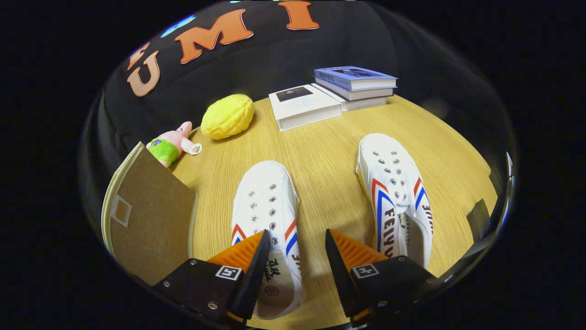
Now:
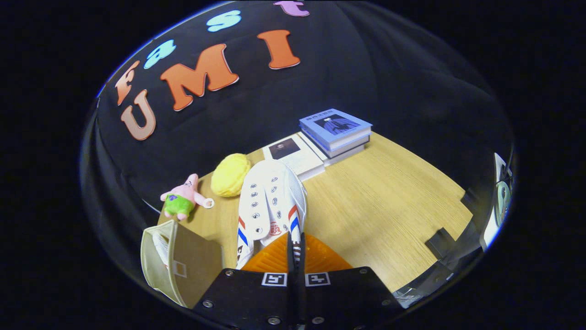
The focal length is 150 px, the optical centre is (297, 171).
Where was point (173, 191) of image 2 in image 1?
[159, 137]
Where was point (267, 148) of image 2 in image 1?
[274, 94]
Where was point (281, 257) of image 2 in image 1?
on the gripper
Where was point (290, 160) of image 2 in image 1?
[301, 100]
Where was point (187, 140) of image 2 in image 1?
[188, 91]
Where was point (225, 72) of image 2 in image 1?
[240, 29]
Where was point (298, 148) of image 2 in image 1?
[311, 93]
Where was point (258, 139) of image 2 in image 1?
[265, 91]
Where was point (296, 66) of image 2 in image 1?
[315, 30]
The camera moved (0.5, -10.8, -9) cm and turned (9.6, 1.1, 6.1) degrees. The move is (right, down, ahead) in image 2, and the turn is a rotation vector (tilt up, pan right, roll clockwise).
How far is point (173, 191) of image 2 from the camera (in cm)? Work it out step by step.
In image 1: (159, 137)
Lens distortion: too large to triangulate
Estimated depth: about 40.5 cm
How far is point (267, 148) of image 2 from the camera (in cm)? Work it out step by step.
In image 1: (274, 94)
Lens distortion: too large to triangulate
Estimated depth: about 59.6 cm
